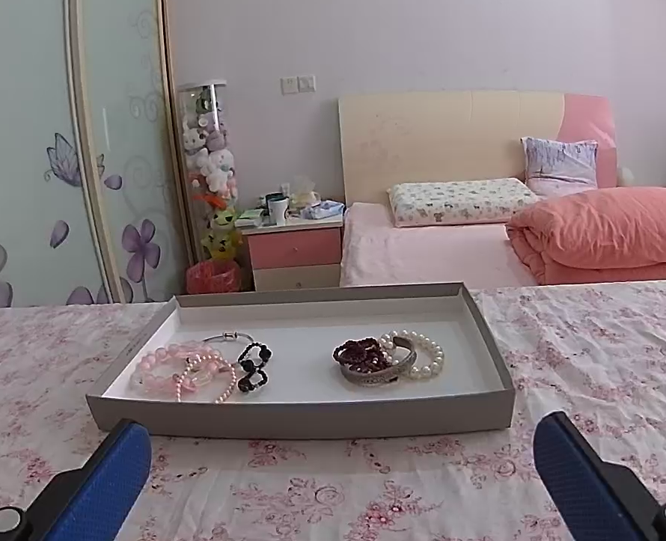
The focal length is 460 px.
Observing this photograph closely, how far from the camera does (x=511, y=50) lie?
2083 millimetres

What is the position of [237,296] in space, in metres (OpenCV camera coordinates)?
(-0.106, 0.029, 0.506)

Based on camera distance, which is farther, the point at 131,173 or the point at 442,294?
the point at 131,173

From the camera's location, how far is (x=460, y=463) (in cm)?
27.3

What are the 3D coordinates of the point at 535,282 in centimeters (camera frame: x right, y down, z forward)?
(61.4, 3.3, 131.0)

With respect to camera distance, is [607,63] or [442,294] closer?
[442,294]

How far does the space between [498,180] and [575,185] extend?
0.395 meters

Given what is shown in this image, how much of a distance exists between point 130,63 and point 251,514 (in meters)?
2.112

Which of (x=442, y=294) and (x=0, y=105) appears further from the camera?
(x=0, y=105)

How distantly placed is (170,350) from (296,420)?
0.189 meters

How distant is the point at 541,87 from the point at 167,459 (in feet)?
8.089

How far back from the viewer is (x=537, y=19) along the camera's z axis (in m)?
2.010

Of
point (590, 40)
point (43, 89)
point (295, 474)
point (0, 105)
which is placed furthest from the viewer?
point (590, 40)

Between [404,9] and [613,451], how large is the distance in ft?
7.615

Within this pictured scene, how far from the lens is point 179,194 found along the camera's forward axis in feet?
7.814

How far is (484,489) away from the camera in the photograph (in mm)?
249

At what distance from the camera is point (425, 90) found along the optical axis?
218.9 centimetres

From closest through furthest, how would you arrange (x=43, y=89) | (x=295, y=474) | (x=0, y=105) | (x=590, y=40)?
1. (x=295, y=474)
2. (x=0, y=105)
3. (x=43, y=89)
4. (x=590, y=40)

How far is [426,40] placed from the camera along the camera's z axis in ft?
6.909

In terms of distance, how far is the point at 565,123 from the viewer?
2.108 metres

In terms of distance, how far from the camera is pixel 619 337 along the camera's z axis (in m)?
0.394

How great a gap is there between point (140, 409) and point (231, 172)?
2047mm

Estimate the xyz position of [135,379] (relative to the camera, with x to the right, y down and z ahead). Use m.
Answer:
(-0.184, 0.100, 0.394)
